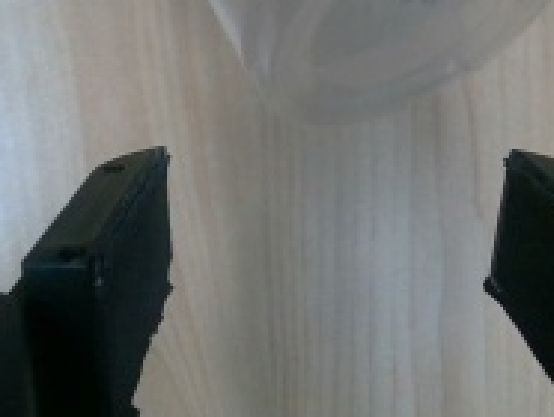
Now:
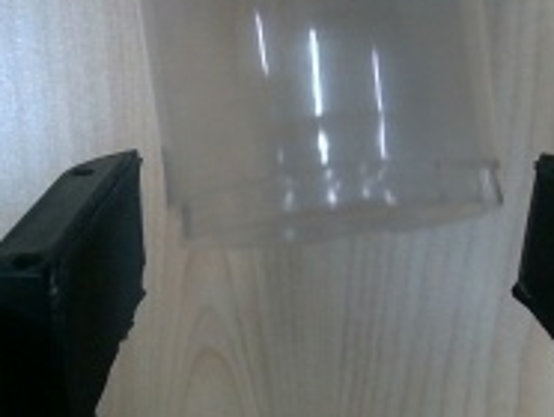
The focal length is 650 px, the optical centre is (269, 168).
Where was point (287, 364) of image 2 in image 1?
[220, 354]
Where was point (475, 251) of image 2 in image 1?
[379, 229]
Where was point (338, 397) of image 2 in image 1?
[272, 382]
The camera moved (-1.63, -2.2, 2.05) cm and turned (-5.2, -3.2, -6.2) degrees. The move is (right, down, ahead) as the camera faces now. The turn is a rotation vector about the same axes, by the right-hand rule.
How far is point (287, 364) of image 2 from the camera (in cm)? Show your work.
Match in image 1: (220, 354)
Lens distortion: small
Without the rotation = (220, 354) rotated by (5.2, 3.2, 6.2) degrees = (241, 287)
Shift in y = 287 − 364 = -77 px
Pixels from centre = 287 − 168 = 119 px
Depth = (focal length × move down − pixels from centre × move ahead) / shift = (650 × (-2.2) − 119 × 2.05) / (-77) = (-1430 − 243.95) / (-77) = -1673.95 / (-77) = 21.7 cm
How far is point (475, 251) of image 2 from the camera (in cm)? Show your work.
Match in image 1: (379, 229)
Lens distortion: small
Without the rotation = (379, 229) rotated by (5.2, 3.2, 6.2) degrees = (412, 184)
Shift in y = 184 − 251 = -67 px
Pixels from centre = 184 − 168 = 16 px
Depth = (focal length × move down − pixels from centre × move ahead) / shift = (650 × (-2.2) − 16 × 2.05) / (-67) = (-1430 − 32.8) / (-67) = -1462.8 / (-67) = 21.8 cm
